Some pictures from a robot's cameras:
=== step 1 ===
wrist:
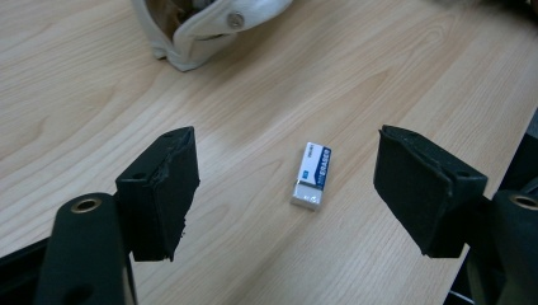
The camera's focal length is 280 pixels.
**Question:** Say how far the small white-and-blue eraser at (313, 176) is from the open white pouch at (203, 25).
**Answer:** About 11.6 cm

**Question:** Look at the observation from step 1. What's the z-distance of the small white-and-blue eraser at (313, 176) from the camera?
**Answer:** About 17.6 cm

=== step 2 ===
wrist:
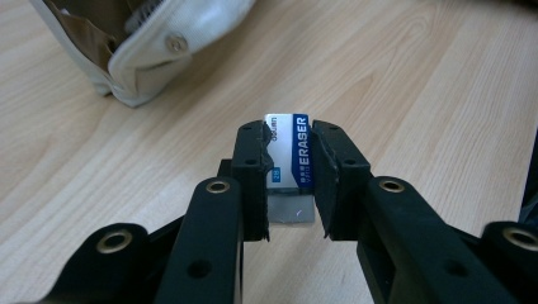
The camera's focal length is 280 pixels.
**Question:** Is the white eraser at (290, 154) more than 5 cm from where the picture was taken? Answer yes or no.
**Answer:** Yes

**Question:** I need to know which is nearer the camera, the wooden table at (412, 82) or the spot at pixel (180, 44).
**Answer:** The spot at pixel (180, 44)

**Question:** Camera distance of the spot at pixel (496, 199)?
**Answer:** About 16.8 cm

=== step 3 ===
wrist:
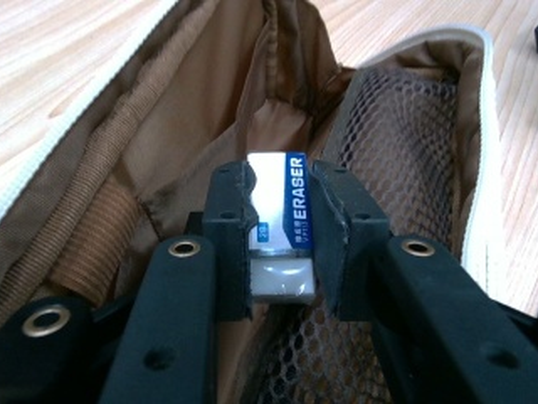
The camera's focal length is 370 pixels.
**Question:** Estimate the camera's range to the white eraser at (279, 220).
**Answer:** About 10.8 cm

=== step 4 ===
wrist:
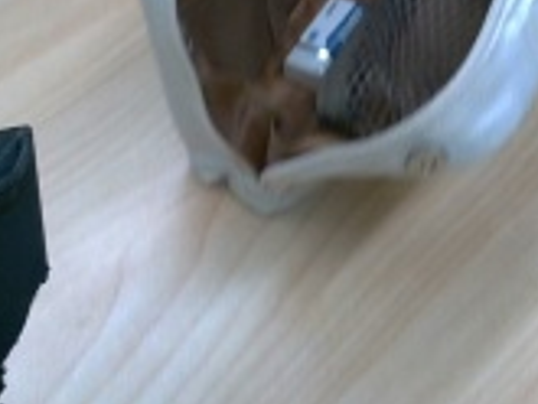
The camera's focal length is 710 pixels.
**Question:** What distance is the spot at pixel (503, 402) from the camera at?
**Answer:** About 21.6 cm

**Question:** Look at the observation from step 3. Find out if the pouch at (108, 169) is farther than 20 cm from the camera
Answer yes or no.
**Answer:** No

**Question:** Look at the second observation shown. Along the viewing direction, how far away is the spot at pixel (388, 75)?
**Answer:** About 22.5 cm

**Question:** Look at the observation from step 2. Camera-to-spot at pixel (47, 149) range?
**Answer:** About 16.7 cm

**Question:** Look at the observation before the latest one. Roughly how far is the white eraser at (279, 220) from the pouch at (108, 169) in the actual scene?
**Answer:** About 4.9 cm

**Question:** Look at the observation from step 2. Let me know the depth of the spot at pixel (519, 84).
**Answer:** About 23.1 cm

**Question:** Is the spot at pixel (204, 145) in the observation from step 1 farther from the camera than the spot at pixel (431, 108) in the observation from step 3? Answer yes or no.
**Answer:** Yes

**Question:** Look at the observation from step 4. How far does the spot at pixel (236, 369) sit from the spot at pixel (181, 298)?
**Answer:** About 3.1 cm

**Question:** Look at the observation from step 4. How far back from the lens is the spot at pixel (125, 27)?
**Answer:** About 30.1 cm

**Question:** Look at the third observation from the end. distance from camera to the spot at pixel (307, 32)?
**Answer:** About 25.1 cm

